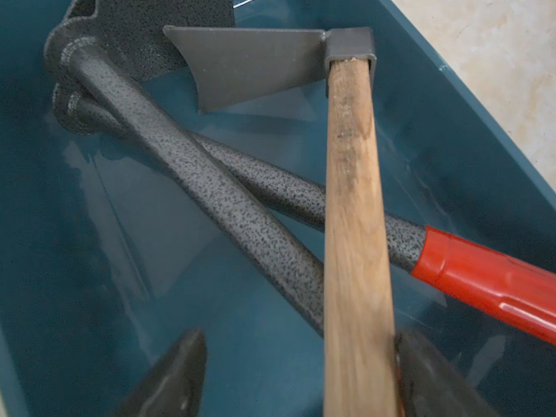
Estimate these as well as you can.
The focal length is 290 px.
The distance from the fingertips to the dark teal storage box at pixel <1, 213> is 16 centimeters.
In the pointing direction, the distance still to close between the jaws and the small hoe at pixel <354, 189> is 4 centimeters.
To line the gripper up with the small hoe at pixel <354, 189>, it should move 3 centimeters right and 3 centimeters up.
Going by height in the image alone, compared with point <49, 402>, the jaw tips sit higher.
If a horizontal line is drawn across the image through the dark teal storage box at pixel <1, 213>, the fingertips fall below it.
